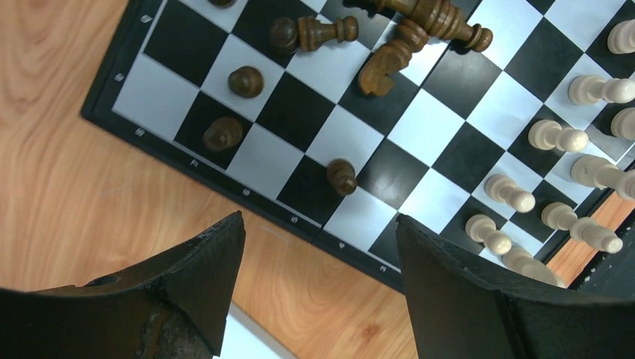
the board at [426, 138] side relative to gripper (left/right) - right
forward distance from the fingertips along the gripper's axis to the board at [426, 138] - 5 centimeters
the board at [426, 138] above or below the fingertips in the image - above
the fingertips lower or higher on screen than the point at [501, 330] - higher
